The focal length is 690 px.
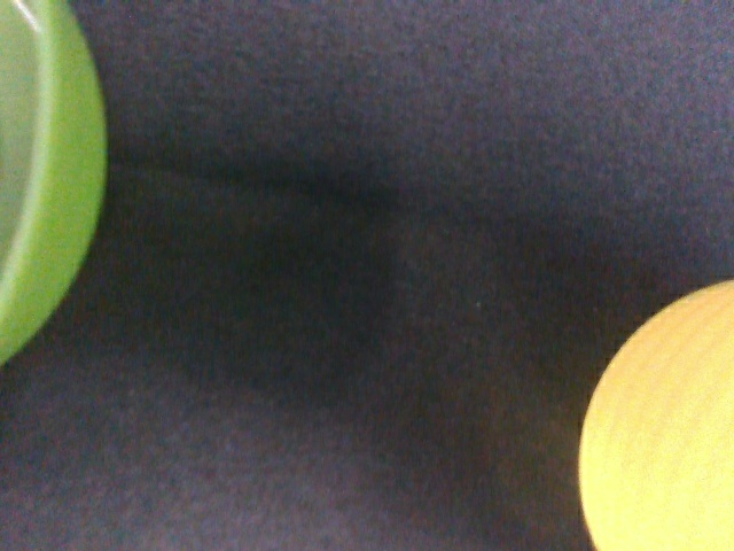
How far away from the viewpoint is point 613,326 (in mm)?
129

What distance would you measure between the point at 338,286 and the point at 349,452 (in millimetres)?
31

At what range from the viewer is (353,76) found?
12.9 centimetres

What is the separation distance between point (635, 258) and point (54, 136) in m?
0.098

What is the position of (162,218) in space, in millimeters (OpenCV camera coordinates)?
(-38, -11, 130)

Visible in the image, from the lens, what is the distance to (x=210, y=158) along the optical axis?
130 mm

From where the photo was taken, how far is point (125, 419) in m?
0.131

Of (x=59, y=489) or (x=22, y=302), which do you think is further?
(x=59, y=489)

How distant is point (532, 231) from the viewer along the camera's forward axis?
0.423ft

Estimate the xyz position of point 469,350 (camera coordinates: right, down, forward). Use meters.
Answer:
(0.019, 0.014, 0.130)

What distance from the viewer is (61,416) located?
0.131 metres

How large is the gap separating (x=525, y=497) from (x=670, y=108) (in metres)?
0.076

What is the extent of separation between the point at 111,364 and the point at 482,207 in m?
0.075

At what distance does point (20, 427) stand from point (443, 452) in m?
0.079

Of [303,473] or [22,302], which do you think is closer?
[22,302]

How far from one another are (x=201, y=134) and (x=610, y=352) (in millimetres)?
86

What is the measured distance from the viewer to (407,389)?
13.0 cm

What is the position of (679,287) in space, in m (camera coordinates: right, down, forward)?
(0.057, 0.002, 0.129)

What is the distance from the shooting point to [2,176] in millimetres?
128

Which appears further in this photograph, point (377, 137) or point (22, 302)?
point (377, 137)

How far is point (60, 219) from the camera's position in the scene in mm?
93
